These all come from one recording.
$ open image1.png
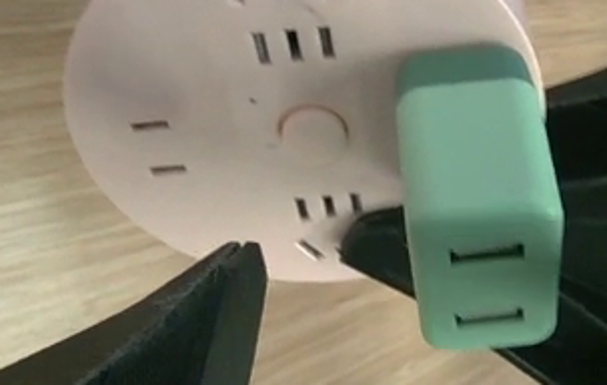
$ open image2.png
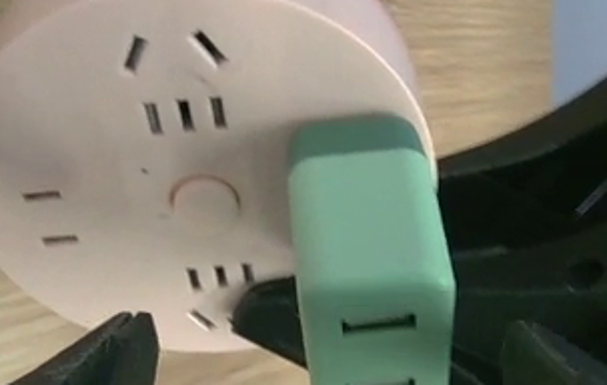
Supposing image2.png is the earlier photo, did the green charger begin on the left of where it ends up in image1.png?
yes
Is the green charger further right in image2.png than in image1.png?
no
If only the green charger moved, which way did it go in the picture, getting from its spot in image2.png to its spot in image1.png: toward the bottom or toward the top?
toward the top
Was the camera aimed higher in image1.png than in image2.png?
no
